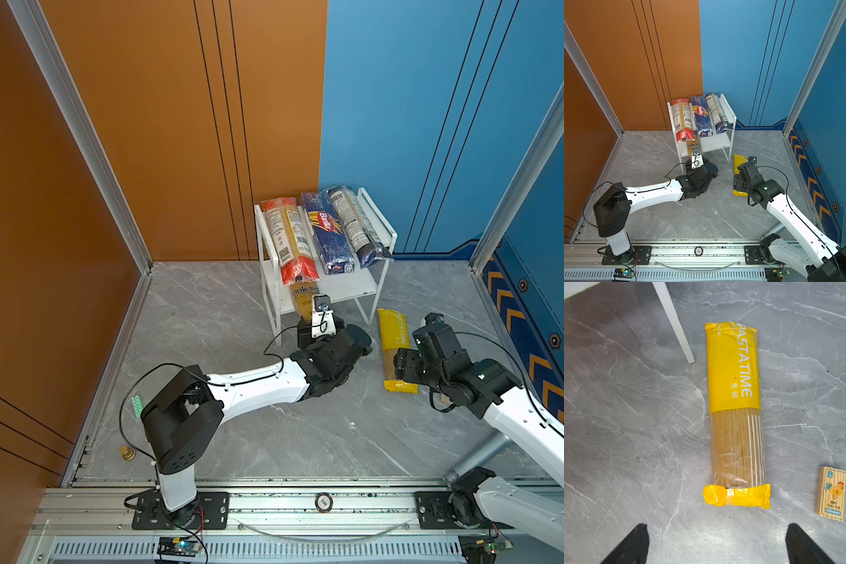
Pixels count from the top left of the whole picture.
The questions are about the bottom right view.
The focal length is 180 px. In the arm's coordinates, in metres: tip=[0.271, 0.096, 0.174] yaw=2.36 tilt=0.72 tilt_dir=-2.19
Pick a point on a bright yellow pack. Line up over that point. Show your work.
Bright yellow pack: at (734, 389)
Spot straight below the gripper: (732, 501)
Error right in the picture ≈ 0.006 m
Error up in the picture ≈ 0.143 m
Picture right, in the arm's axes = (cos(yaw), sin(yaw)) = (cos(2.36), sin(2.36)) = (-0.710, 0.704)
Picture up, in the arm's axes = (-sin(yaw), cos(yaw)) = (-0.704, -0.710)
Move = error right × picture right + error up × picture up = 0.006 × (-0.710, 0.704) + 0.143 × (-0.704, -0.710) = (-0.105, -0.097) m
Target = tip + move = (0.271, 0.096) + (-0.105, -0.097) = (0.166, -0.001) m
Length of the move = √((-0.105)² + (-0.097)²) = 0.143 m
Lined up already (within 0.02 m)? 0.143 ≥ 0.02, so no
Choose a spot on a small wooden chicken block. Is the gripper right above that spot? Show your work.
Small wooden chicken block: at (832, 493)
Spot straight below the gripper: (732, 501)
Error right in the picture ≈ 0.127 m
Error up in the picture ≈ 0.007 m
Picture right, in the arm's axes = (cos(yaw), sin(yaw)) = (cos(2.36), sin(2.36)) = (-0.710, 0.704)
Picture up, in the arm's axes = (-sin(yaw), cos(yaw)) = (-0.704, -0.710)
Move = error right × picture right + error up × picture up = 0.127 × (-0.710, 0.704) + 0.007 × (-0.704, -0.710) = (-0.095, 0.084) m
Target = tip + move = (0.271, 0.096) + (-0.095, 0.084) = (0.176, 0.180) m
Length of the move = √((-0.095)² + 0.084²) = 0.127 m
Lined up (within 0.02 m)? 0.127 ≥ 0.02, so no
